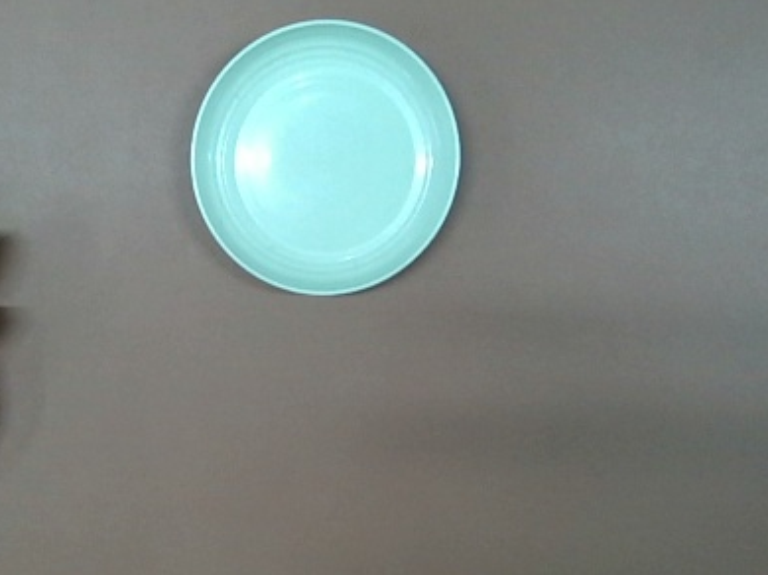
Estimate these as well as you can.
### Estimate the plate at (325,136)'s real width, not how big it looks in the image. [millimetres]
198mm

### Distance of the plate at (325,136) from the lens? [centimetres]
57.9cm

